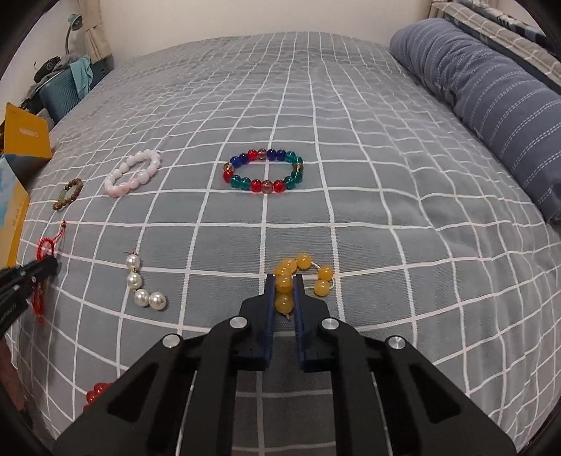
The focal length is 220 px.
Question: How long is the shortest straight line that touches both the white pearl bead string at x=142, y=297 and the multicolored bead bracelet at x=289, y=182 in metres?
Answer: 0.09

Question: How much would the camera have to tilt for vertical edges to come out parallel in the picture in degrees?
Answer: 56

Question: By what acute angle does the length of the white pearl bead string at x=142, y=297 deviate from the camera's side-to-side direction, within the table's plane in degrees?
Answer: 42

